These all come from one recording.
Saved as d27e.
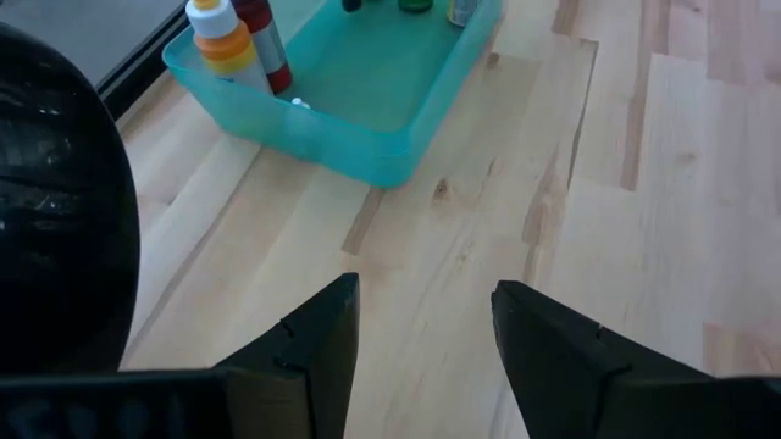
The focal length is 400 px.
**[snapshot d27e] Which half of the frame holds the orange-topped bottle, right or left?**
left

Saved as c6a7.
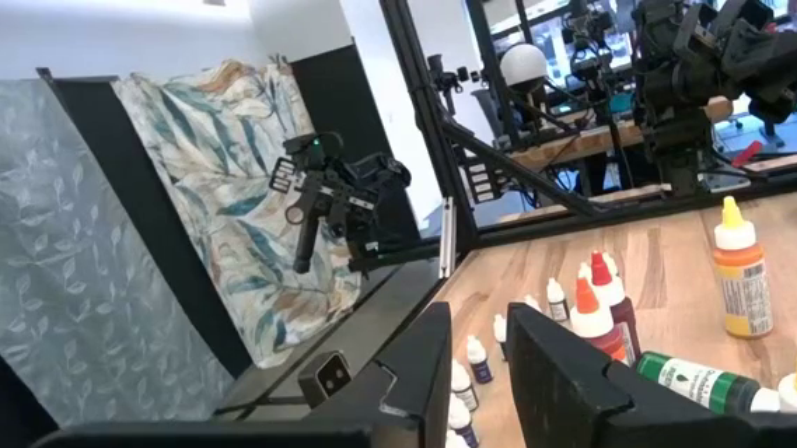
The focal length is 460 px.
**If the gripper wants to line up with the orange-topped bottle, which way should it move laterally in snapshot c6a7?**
right

